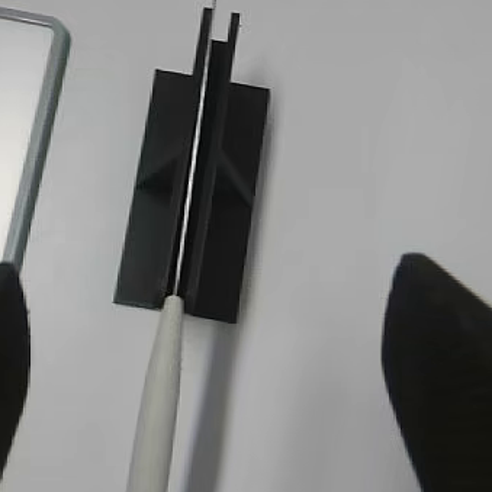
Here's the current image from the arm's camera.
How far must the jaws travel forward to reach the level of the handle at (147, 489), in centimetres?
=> 13
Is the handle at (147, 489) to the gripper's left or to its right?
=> left
